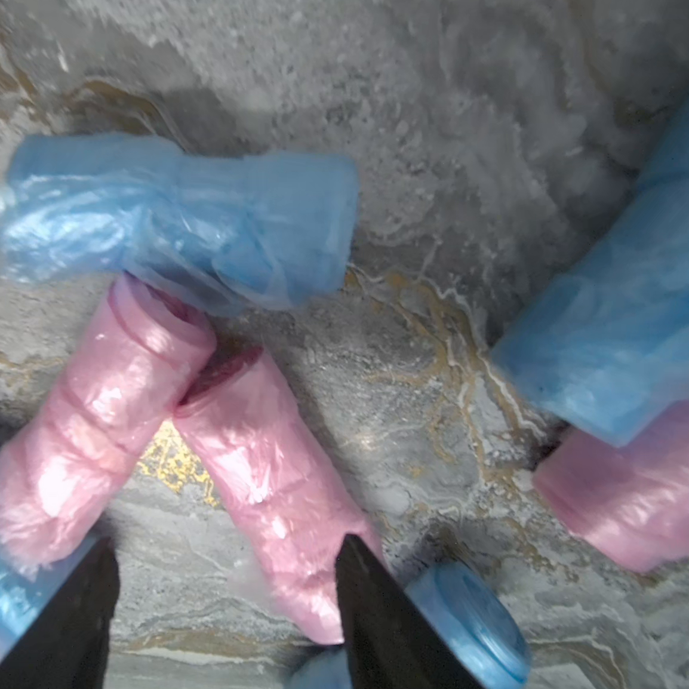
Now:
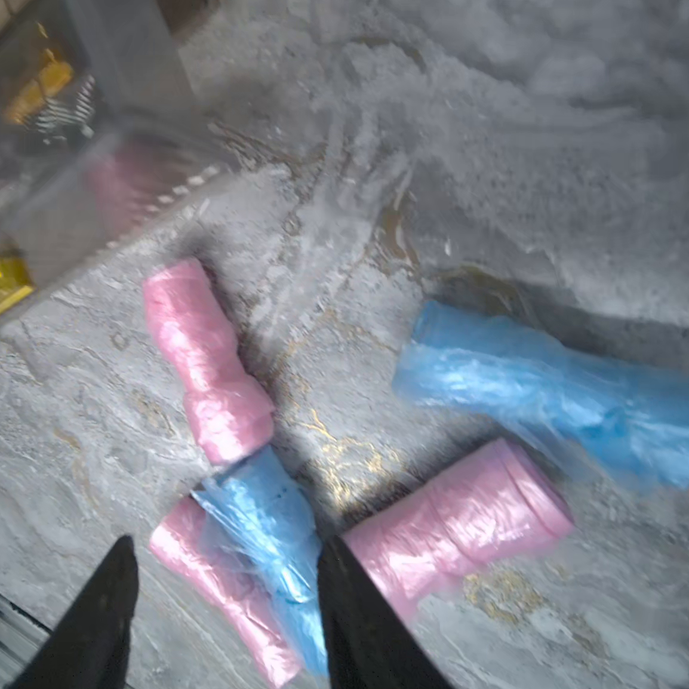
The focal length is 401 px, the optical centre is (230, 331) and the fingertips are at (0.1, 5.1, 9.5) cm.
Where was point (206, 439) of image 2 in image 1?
out of view
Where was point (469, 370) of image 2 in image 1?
[60, 205]
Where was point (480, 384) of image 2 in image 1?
[79, 222]
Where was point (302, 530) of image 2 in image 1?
out of view
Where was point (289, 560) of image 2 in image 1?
out of view
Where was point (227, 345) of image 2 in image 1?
out of view
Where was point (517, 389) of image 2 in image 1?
[123, 216]
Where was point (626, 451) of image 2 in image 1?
[264, 263]
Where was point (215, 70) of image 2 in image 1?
out of view
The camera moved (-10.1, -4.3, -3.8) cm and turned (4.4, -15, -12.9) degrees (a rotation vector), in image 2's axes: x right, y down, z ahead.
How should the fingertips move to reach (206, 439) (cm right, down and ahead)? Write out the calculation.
Same point in image 1: out of view, so can't triangulate
Depth ≈ 20.9 cm
Right of the camera ≈ -1.3 cm
Down from the camera ≈ 5.2 cm
From the fingertips = (right, down, depth) − fingertips = (-1.3, 5.2, 20.9) − (0.1, 5.1, 9.5) = (-1.4, 0.1, 11.4) cm
Is that point where the fingertips would close? no
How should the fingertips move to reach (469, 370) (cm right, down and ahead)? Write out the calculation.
Same point in image 1: (60, 205)
Lens distortion: small
With the camera's turn undone = (60, 205) rotated by (-4.4, 15, 12.9) degrees = (201, 224)
Shift in x = 201 − 469 = -268 px
Pixels from centre = 201 − 230 = -29 px
Depth = (focal length × move right − pixels from centre × move ahead) ÷ shift = (401 × (-10.1) − (-29) × (-3.8)) ÷ (-268) = (-4050.1 − 110.2) ÷ (-268) = -4160.3 ÷ (-268) = 15.5 cm
Right of the camera = (x − centre x) × depth ÷ focal length = (469 − 230) × 15.5 ÷ 401 = 9.2 cm
Down from the camera = (y − centre y) × depth ÷ focal length = (370 − 331) × 15.5 ÷ 401 = 1.5 cm
From the fingertips = (right, down, depth) − fingertips = (9.2, 1.5, 15.5) − (0.1, 5.1, 9.5) = (9.1, -3.6, 6.0) cm
Is that point where the fingertips would close? no
